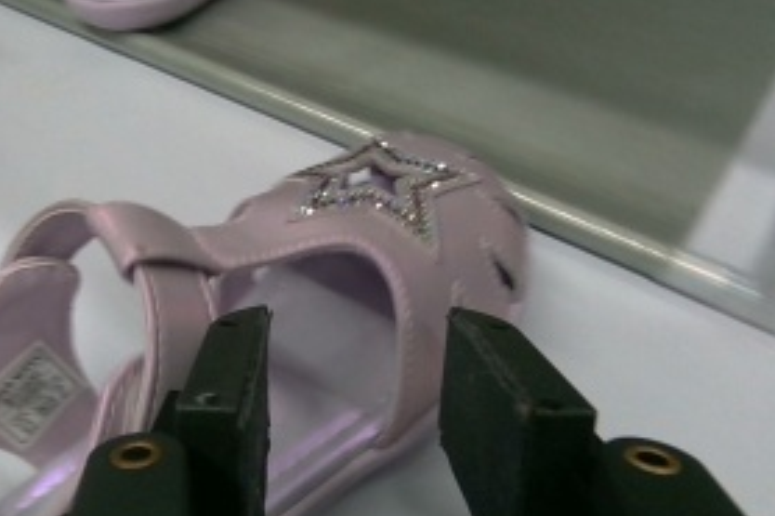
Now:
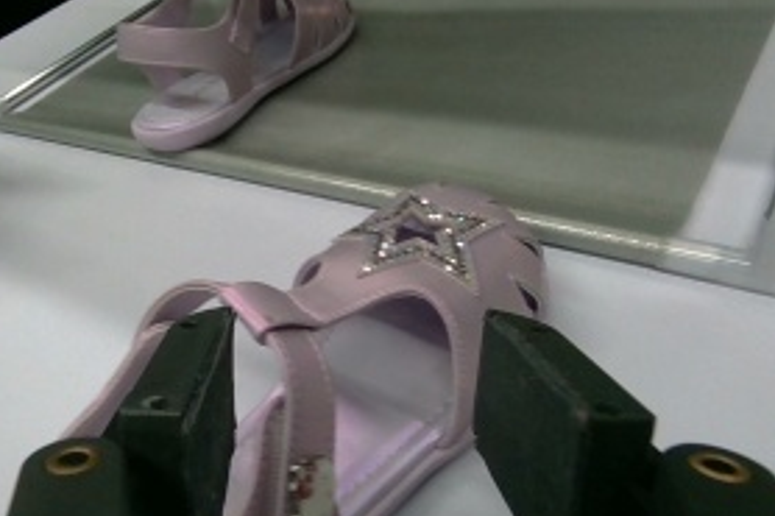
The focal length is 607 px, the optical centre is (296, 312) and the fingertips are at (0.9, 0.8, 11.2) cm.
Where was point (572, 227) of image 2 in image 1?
[567, 213]
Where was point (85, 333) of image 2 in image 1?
out of view
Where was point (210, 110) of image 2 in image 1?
out of view
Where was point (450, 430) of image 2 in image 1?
[389, 427]
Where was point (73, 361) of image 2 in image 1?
out of view
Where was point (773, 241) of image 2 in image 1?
out of view
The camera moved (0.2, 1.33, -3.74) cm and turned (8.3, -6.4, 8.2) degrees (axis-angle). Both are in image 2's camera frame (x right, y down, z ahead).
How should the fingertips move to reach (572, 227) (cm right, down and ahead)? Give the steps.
Same point in image 1: (567, 213)
Lens distortion: small
Corrected for the turn = (567, 213) rotated by (-8.3, 6.4, -8.2) degrees = (635, 255)
Parallax in x = 635 − 572 = 63 px
Pixels from centre = 635 − 296 = 339 px
Depth = (focal length × move right − pixels from centre × move ahead) / parallax = (607 × 0.2 − 339 × (-3.74)) / 63 = (121.4 − (-1267.86)) / 63 = 1389.26 / 63 = 22.1 cm
Right of the camera = (x − centre x) × depth / focal length = (572 − 296) × 22.1 / 607 = 10.0 cm
Down from the camera = (y − centre y) × depth / focal length = (227 − 312) × 22.1 / 607 = -3.1 cm
Offset = (right, down, depth) − fingertips = (10.0, -3.1, 22.1) − (0.9, 0.8, 11.2) = (9.1, -3.9, 10.9) cm
Between the fingers? no
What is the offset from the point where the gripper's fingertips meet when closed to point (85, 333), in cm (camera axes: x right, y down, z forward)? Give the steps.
Same point in image 1: out of view, so can't triangulate
Depth ≈ 25.7 cm
Right of the camera = (x − centre x) × depth / focal length = (85 − 296) × 25.7 / 607 = -8.9 cm
Down from the camera = (y − centre y) × depth / focal length = (333 − 312) × 25.7 / 607 = 0.9 cm
Offset = (right, down, depth) − fingertips = (-8.9, 0.9, 25.7) − (0.9, 0.8, 11.2) = (-9.8, 0.1, 14.5) cm
Between the fingers? no
